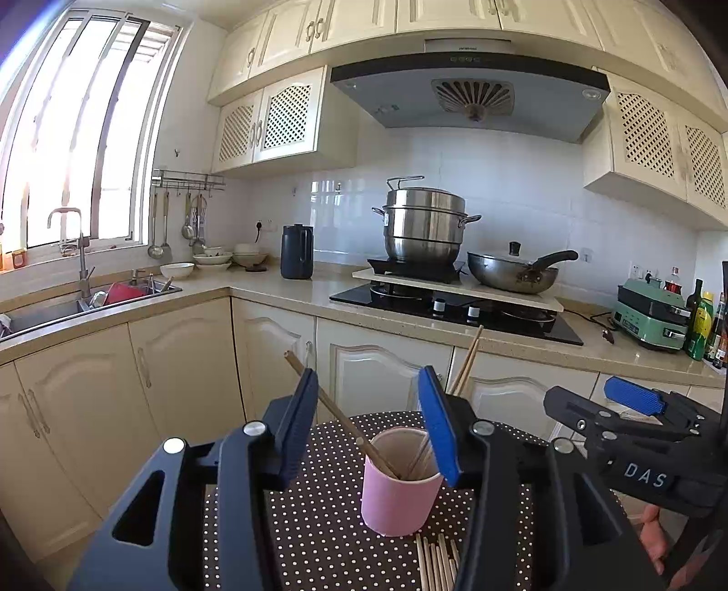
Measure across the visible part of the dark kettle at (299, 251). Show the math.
Real size ≈ 13.8 cm
Opposite edges: (281, 251), (313, 251)
Size in pixels = 313 - 281 = 32 px
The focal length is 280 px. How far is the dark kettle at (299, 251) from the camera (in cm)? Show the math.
Distance from the camera = focal length × real size / size in pixels = 280 × 13.8 / 32 = 120.8 cm
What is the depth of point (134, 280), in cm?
91.6
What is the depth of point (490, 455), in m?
0.064
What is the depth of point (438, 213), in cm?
81.4
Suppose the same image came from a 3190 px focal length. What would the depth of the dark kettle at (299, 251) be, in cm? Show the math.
Distance from the camera = focal length × real size / size in pixels = 3190 × 13.8 / 32 = 1375.7 cm
